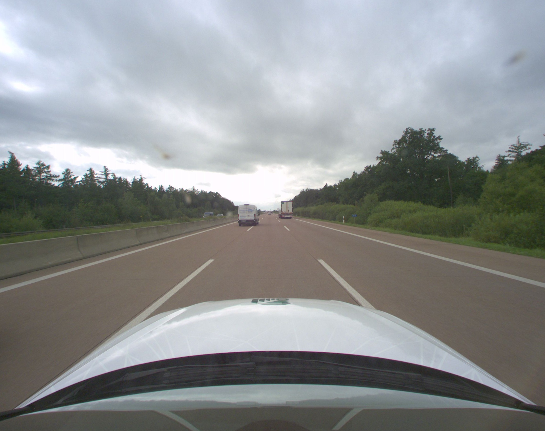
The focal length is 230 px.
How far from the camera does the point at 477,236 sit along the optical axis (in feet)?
46.5

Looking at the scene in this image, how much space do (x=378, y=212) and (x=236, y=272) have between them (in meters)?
29.7

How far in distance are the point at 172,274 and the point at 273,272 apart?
2.52 metres

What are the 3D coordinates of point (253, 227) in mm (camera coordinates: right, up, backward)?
(-1925, -1184, -22858)

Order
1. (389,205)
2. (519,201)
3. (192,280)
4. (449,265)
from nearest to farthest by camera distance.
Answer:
(192,280) < (449,265) < (519,201) < (389,205)

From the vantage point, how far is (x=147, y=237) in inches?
486

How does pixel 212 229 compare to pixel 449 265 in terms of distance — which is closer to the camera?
pixel 449 265

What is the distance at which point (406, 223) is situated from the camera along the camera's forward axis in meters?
23.2

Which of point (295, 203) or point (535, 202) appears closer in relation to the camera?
point (535, 202)

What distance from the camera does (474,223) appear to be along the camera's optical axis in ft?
50.2

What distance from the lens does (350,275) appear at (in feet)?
18.3

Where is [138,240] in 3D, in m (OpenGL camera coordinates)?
(-6.74, -1.22, -11.45)

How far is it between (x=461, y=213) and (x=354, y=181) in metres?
62.3

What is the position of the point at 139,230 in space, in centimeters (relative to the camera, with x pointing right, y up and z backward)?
(-687, -76, -1170)

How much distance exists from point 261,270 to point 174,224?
12131mm

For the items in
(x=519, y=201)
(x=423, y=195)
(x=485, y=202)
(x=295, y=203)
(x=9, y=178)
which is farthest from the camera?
(x=9, y=178)

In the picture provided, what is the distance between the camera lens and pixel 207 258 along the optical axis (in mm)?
7730

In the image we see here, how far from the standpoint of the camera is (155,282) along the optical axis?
505cm

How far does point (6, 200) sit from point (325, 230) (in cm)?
10257

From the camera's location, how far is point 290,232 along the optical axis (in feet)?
55.5

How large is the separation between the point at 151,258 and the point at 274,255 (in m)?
4.24

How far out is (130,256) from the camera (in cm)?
826

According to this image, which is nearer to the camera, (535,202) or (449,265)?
(449,265)
